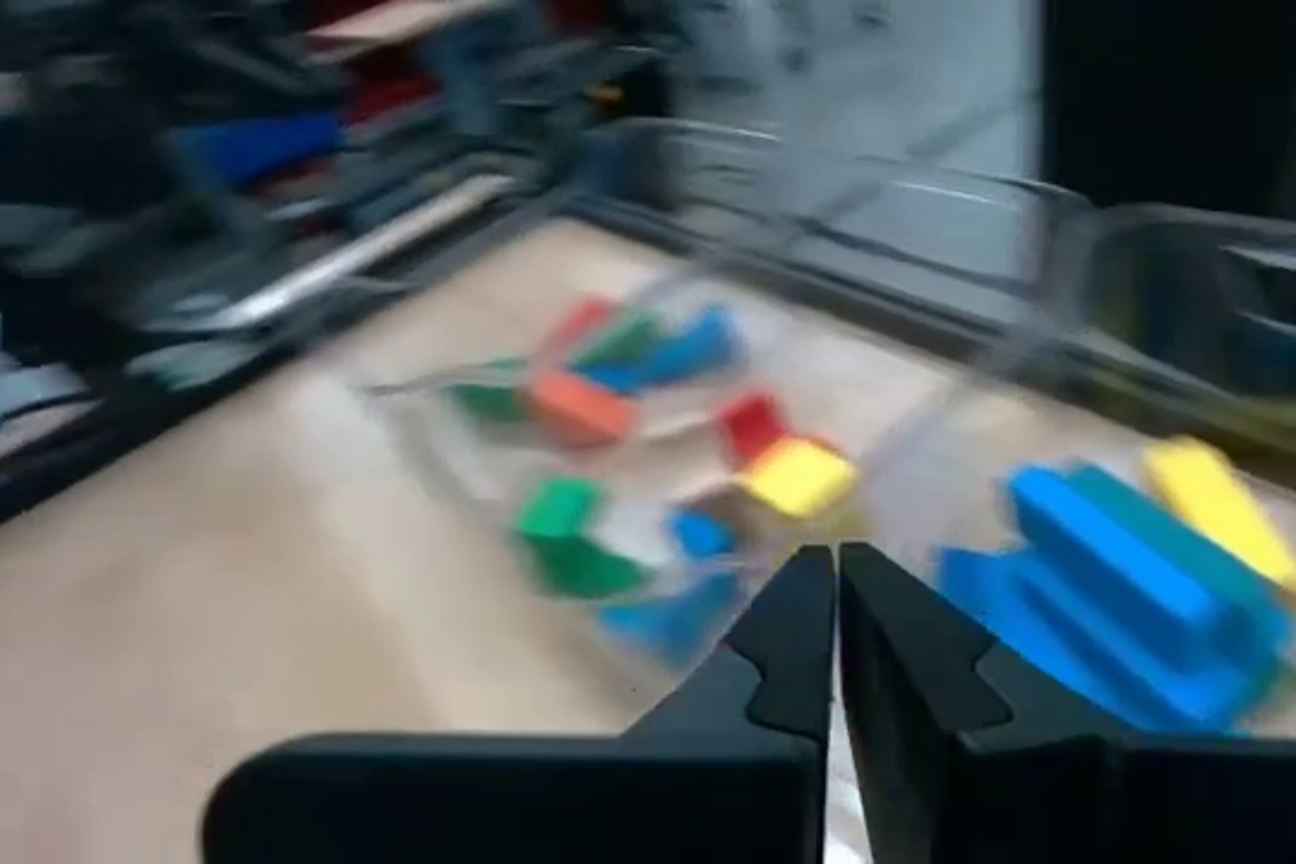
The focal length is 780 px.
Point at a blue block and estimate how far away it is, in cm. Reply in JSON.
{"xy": [1143, 591], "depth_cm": 22.0}
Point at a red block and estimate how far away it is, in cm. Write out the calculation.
Location: (754, 423)
Edge pixels: (726, 443), (775, 408)
Size in pixels = √((775 − 726)² + (443 − 408)²) = 60 px
True size ≈ 2.9 cm
Depth = focal length × true size ÷ size in pixels = 780 × 2.9 ÷ 60 = 37.7 cm
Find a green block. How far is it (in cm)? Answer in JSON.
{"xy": [493, 399], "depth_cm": 49.1}
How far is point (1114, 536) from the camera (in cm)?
23.6
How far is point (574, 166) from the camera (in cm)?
70.0
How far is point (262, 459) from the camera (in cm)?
50.6
